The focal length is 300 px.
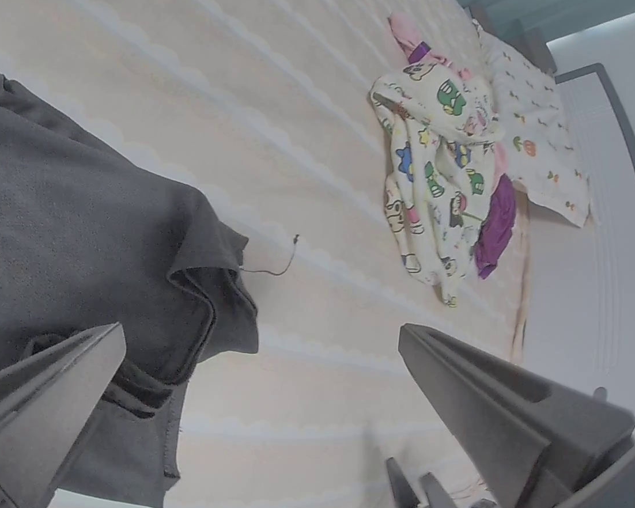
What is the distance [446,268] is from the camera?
1.330ft

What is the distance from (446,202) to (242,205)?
0.271 meters

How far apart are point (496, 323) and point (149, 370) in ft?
2.445

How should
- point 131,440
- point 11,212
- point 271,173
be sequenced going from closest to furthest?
point 11,212, point 131,440, point 271,173

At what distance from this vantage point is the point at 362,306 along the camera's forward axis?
0.320 m

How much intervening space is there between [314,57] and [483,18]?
1.411 m

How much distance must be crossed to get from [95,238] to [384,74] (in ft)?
1.253

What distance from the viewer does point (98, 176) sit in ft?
0.425

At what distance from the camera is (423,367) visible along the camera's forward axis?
92 millimetres

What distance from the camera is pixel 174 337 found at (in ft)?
0.534

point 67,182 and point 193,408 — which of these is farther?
point 193,408

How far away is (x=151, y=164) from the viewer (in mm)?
167

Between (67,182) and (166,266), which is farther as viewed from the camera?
(166,266)

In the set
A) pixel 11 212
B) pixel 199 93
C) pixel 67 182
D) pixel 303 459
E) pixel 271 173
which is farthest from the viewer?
pixel 303 459

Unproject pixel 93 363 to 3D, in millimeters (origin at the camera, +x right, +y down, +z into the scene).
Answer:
(-59, 34, 68)

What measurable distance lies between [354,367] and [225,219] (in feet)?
0.678

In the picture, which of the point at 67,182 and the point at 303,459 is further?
the point at 303,459

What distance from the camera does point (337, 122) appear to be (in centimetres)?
29.5

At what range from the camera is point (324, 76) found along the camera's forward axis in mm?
284

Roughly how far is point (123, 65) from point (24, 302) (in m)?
0.160

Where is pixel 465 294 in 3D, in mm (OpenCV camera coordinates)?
(263, 77, 527)

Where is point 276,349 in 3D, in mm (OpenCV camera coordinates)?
(-31, 79, 245)

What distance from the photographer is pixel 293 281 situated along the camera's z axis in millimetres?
255
